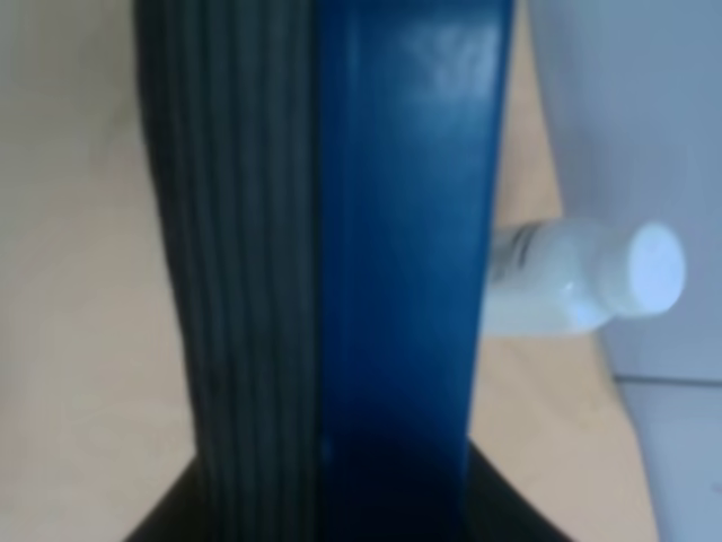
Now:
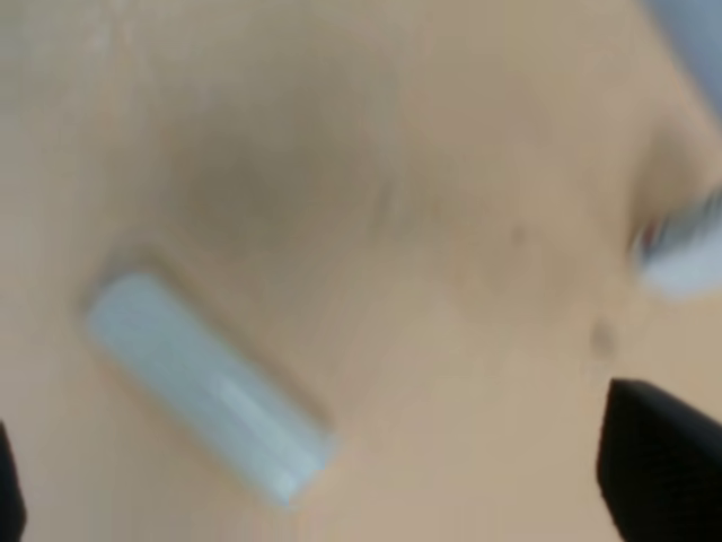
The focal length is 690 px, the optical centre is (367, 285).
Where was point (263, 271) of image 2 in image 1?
out of view
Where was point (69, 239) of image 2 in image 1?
out of view
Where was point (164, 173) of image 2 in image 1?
out of view
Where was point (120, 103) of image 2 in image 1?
out of view
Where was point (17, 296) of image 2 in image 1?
out of view
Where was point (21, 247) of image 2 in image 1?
out of view
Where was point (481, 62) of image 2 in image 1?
out of view
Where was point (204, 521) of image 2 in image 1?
out of view
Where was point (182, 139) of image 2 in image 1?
out of view
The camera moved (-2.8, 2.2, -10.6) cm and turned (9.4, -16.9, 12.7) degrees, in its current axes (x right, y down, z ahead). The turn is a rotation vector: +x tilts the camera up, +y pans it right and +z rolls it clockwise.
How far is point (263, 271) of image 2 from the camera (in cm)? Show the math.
Match in image 1: out of view, so can't triangulate
Depth ≈ 43.1 cm
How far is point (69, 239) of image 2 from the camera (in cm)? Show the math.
Match in image 1: out of view, so can't triangulate
Depth ≈ 40.8 cm
